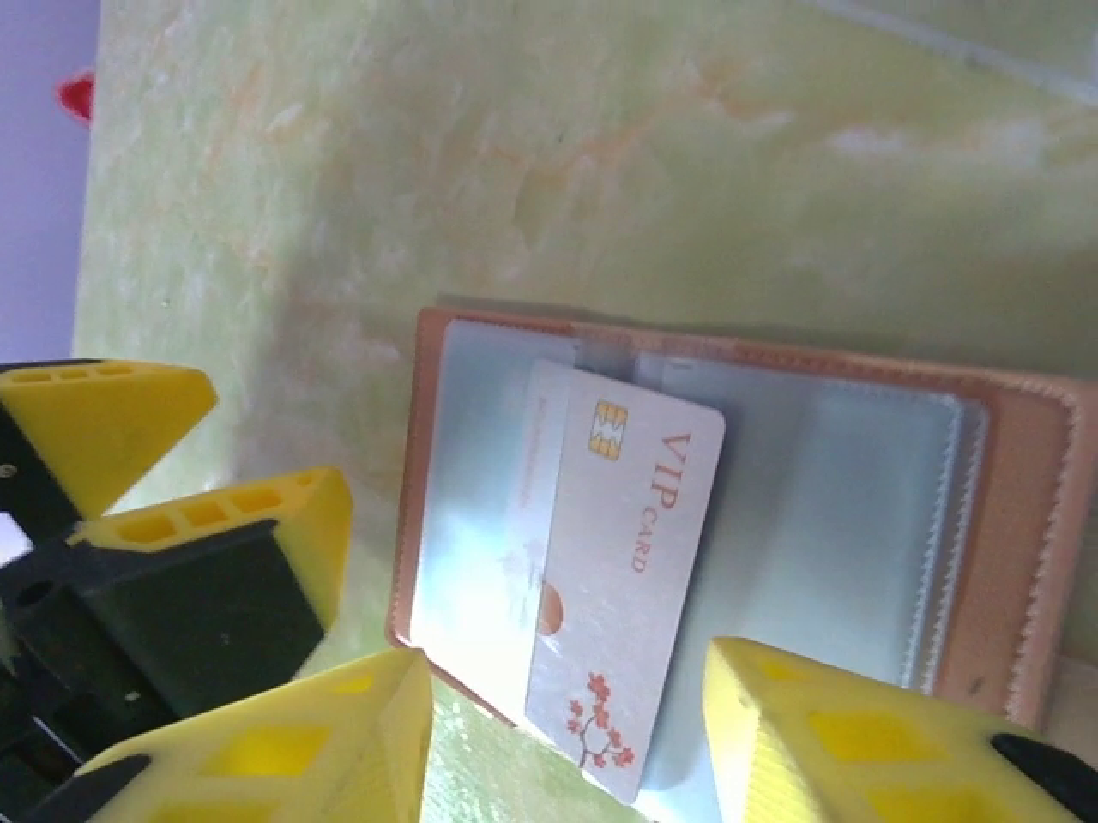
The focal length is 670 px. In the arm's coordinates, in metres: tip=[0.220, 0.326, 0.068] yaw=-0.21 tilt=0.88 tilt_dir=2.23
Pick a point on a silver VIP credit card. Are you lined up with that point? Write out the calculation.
Silver VIP credit card: pixel (627, 582)
Where the gripper would land, going straight down: (751, 608)
Offset right in the picture ~ -0.027 m
Offset up in the picture ~ 0.003 m
Picture right, in the arm's axes = (cos(yaw), sin(yaw)) = (cos(-0.21), sin(-0.21)) = (0.978, -0.208)
Picture up, in the arm's axes = (-sin(yaw), cos(yaw)) = (0.208, 0.978)
Move = offset right * picture right + offset up * picture up = -0.027 * (0.978, -0.208) + 0.003 * (0.208, 0.978) = (-0.026, 0.009) m
Goal = tip + move = (0.220, 0.326) + (-0.026, 0.009) = (0.194, 0.335) m
Distance to move = sqrt((-0.026)**2 + 0.009**2) = 0.028 m
Lined up (within 0.02 m)? 0.028 >= 0.02, so no
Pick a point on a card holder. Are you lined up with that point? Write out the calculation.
Card holder: pixel (1013, 534)
Where the gripper would land, going straight down: (751, 608)
Offset right in the picture ~ 0.045 m
Offset up in the picture ~ 0.016 m
Picture right, in the arm's axes = (cos(yaw), sin(yaw)) = (cos(-0.21), sin(-0.21)) = (0.978, -0.208)
Picture up, in the arm's axes = (-sin(yaw), cos(yaw)) = (0.208, 0.978)
Move = offset right * picture right + offset up * picture up = 0.045 * (0.978, -0.208) + 0.016 * (0.208, 0.978) = (0.047, 0.006) m
Goal = tip + move = (0.220, 0.326) + (0.047, 0.006) = (0.267, 0.332) m
Distance to move = sqrt(0.047**2 + 0.006**2) = 0.047 m
Lined up (within 0.02 m)? 0.047 >= 0.02, so no
